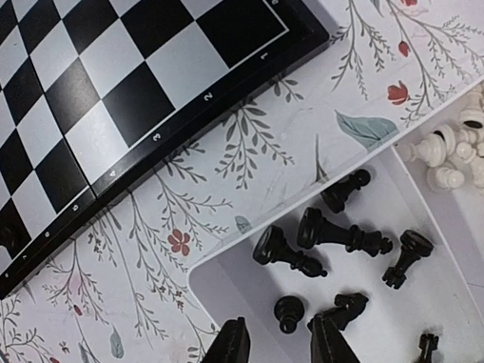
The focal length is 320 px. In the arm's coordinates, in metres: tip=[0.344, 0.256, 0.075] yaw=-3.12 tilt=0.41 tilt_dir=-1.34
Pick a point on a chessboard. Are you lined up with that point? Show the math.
Chessboard: pixel (112, 48)
Where the gripper would land: (288, 265)
Error right in the picture ~ -0.088 m
Error up in the picture ~ 0.114 m
Picture right, in the arm's axes = (cos(yaw), sin(yaw)) = (cos(-3.12), sin(-3.12)) = (-1.000, -0.022)
Picture up, in the arm's axes = (-sin(yaw), cos(yaw)) = (0.022, -1.000)
Move = error right * picture right + error up * picture up = -0.088 * (-1.000, -0.022) + 0.114 * (0.022, -1.000) = (0.091, -0.112) m
Target = tip + move = (0.344, 0.256) + (0.091, -0.112) = (0.435, 0.144) m
Length of the move = sqrt(0.091**2 + (-0.112)**2) = 0.144 m
Lined up (within 0.02 m)? 0.144 >= 0.02, so no
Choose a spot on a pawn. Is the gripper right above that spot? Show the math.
Pawn: pixel (336, 195)
Where the gripper would land: (288, 265)
Error right in the picture ~ 0.023 m
Error up in the picture ~ 0.036 m
Picture right, in the arm's axes = (cos(yaw), sin(yaw)) = (cos(-3.12), sin(-3.12)) = (-1.000, -0.022)
Picture up, in the arm's axes = (-sin(yaw), cos(yaw)) = (0.022, -1.000)
Move = error right * picture right + error up * picture up = 0.023 * (-1.000, -0.022) + 0.036 * (0.022, -1.000) = (-0.022, -0.037) m
Target = tip + move = (0.344, 0.256) + (-0.022, -0.037) = (0.322, 0.219) m
Length of the move = sqrt((-0.022)**2 + (-0.037)**2) = 0.043 m
Lined up (within 0.02 m)? 0.043 >= 0.02, so no
